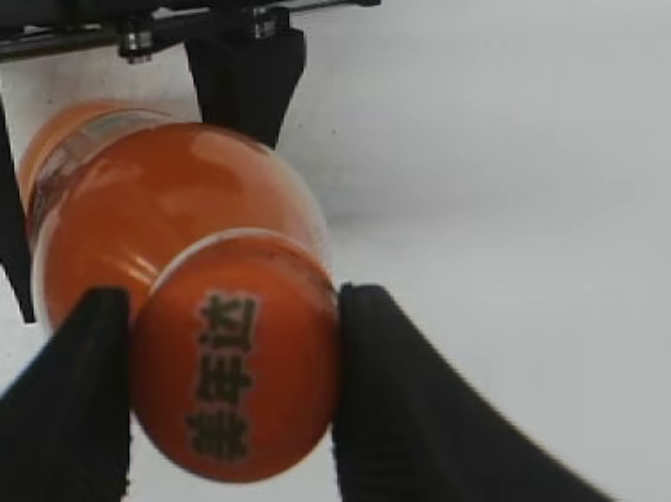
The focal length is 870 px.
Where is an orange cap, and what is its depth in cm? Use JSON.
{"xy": [235, 348], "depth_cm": 10.8}
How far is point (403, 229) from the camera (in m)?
0.378
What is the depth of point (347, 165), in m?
0.370
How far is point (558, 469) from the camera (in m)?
0.077
